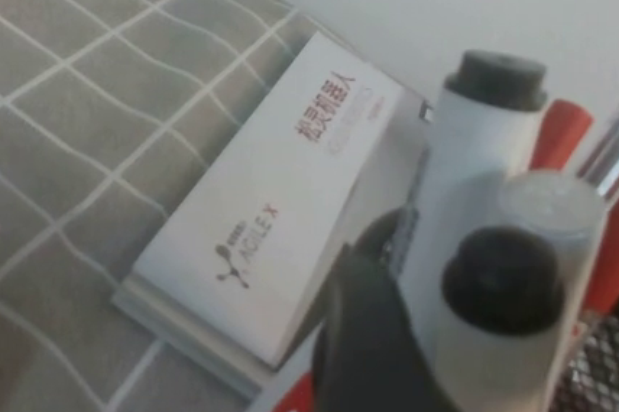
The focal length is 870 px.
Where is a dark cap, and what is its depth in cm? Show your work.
Location: (498, 80)
Opposite edges: (458, 72), (541, 88)
Span in pixels = √((541 - 458)² + (88 - 72)²) = 85 px
Actual span ≈ 1.3 cm
Depth = focal length × actual span / span in pixels = 870 × 1.3 / 85 = 13.3 cm
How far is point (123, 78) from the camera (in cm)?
36.1
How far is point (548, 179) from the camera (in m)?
0.136
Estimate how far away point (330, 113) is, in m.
0.397
